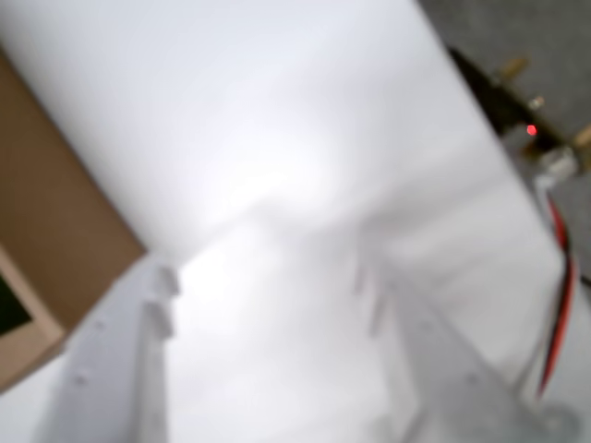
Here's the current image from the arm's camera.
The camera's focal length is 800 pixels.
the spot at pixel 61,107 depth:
11.4 in
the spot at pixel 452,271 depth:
10.9 in
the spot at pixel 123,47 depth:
10.8 in
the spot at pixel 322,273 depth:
11.2 in
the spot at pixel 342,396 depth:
11.9 in
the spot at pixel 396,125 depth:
10.3 in
